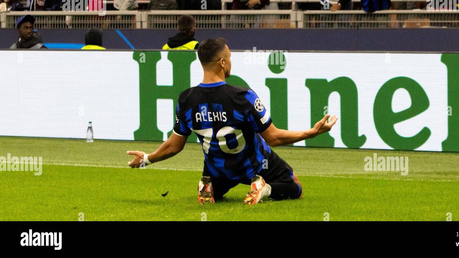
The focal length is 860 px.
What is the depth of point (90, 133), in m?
12.805
